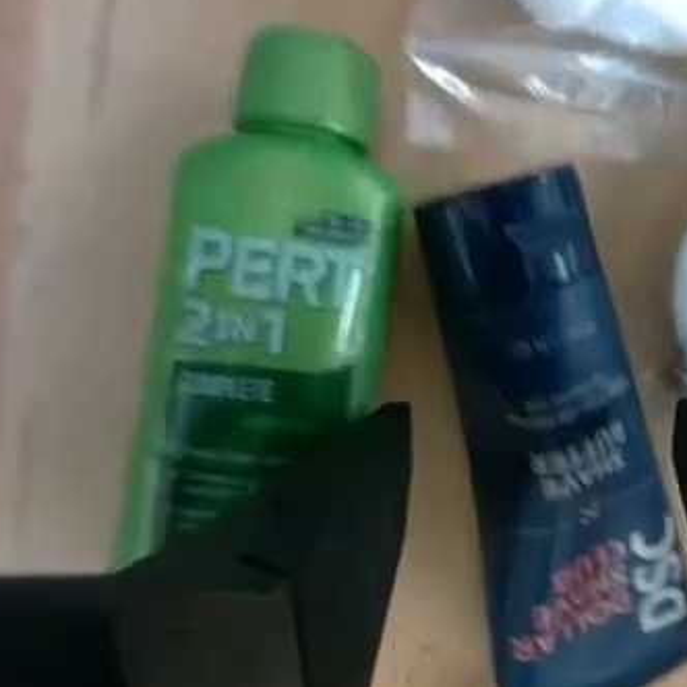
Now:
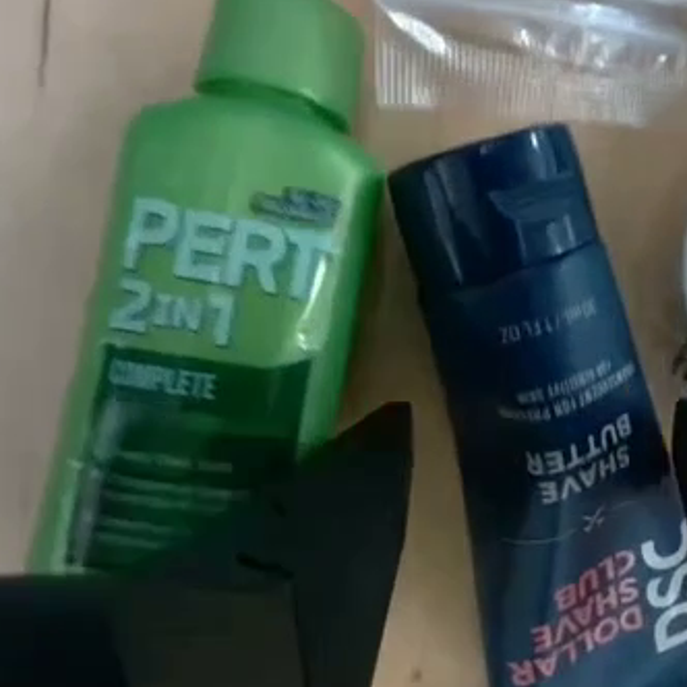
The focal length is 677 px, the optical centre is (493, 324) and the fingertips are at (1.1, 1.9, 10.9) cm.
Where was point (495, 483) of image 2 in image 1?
[501, 479]
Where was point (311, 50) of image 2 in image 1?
[337, 89]
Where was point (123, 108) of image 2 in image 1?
[168, 137]
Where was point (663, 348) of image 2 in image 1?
[654, 360]
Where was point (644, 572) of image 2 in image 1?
[632, 560]
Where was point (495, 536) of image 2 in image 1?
[501, 526]
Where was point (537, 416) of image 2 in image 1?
[542, 422]
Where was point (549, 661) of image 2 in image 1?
[548, 638]
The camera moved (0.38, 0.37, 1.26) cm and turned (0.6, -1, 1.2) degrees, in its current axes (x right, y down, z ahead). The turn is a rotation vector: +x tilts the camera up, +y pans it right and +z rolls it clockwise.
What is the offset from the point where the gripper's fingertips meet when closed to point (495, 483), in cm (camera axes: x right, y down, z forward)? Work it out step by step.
In image 1: (501, 479)
Lens distortion: small
With the camera's turn undone = (501, 479) rotated by (-0.6, 1, -1.2) degrees = (516, 486)
Shift in x = 516 − 495 = 21 px
Pixels from centre = 516 − 493 = 23 px
Depth = (focal length × move right − pixels from centre × move ahead) ÷ shift = (677 × 0.38 − 23 × 1.26) ÷ 21 = (257.26 − 28.98) ÷ 21 = 228.28 ÷ 21 = 10.9 cm
Right of the camera = (x − centre x) × depth ÷ focal length = (495 − 493) × 10.9 ÷ 677 = 0.0 cm
Down from the camera = (y − centre y) × depth ÷ focal length = (483 − 324) × 10.9 ÷ 677 = 2.6 cm
From the fingertips = (right, down, depth) − fingertips = (0.0, 2.6, 10.9) − (1.1, 1.9, 10.9) = (-1.1, 0.7, 0.0) cm
Would the fingertips close on that exact spot? yes
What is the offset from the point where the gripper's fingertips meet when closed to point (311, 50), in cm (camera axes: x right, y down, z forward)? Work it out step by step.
In image 1: (337, 89)
Lens distortion: small
With the camera's turn undone = (337, 89) rotated by (-0.6, 1, -1.2) degrees = (345, 101)
Shift in y = 101 − 50 = 51 px
Pixels from centre = 101 − 324 = -223 px
Depth = (focal length × move down − pixels from centre × move ahead) ÷ shift = (677 × 0.37 − (-223) × 1.26) ÷ 51 = (250.49 − (-280.98)) ÷ 51 = 531.47 ÷ 51 = 10.4 cm
Right of the camera = (x − centre x) × depth ÷ focal length = (311 − 493) × 10.4 ÷ 677 = -2.8 cm
Down from the camera = (y − centre y) × depth ÷ focal length = (50 − 324) × 10.4 ÷ 677 = -4.2 cm
From the fingertips = (right, down, depth) − fingertips = (-2.8, -4.2, 10.4) − (1.1, 1.9, 10.9) = (-3.9, -6.1, -0.5) cm
Would the fingertips close on that exact spot? no
